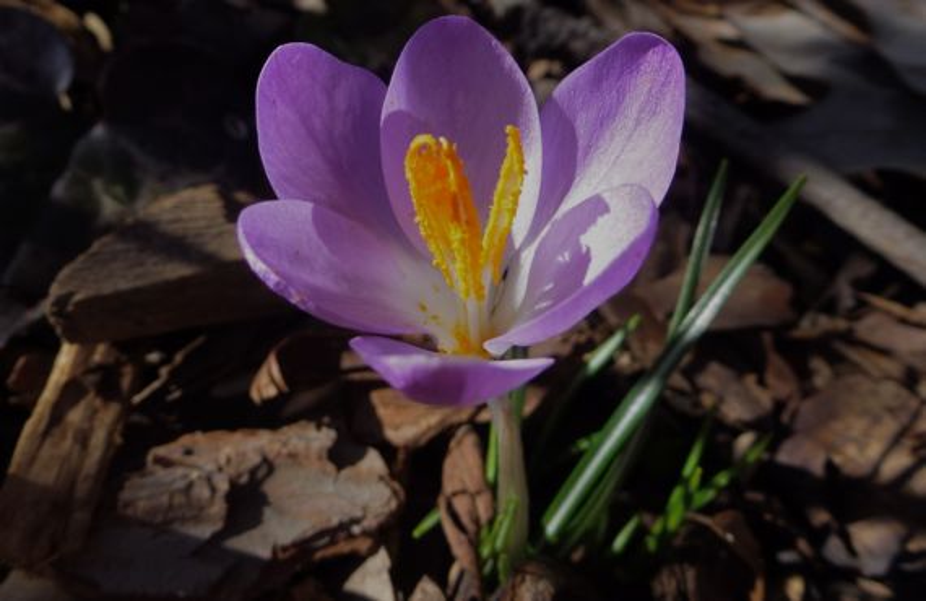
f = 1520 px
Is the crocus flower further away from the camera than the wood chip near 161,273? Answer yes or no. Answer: No
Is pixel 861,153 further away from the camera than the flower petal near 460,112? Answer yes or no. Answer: Yes
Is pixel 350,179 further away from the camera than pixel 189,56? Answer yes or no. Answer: No
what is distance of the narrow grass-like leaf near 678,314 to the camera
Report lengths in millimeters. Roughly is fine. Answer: Approx. 196mm
